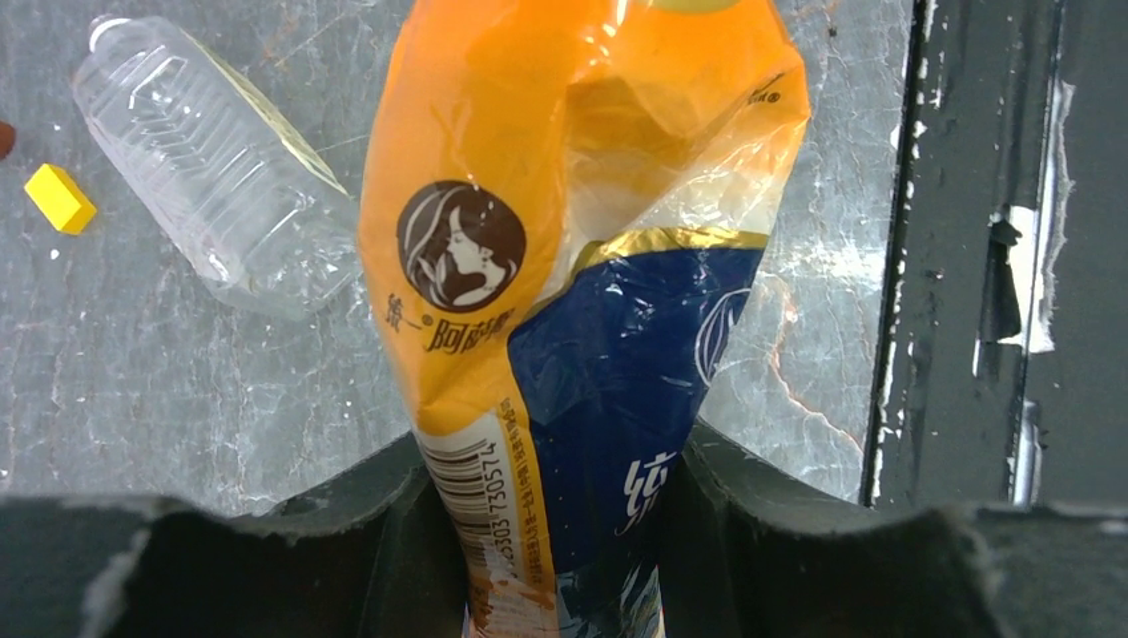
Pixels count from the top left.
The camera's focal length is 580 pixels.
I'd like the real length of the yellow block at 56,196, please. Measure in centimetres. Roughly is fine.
5 cm

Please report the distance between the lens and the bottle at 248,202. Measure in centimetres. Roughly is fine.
29 cm

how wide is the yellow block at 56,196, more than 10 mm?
yes

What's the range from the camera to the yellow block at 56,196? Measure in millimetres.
402 mm

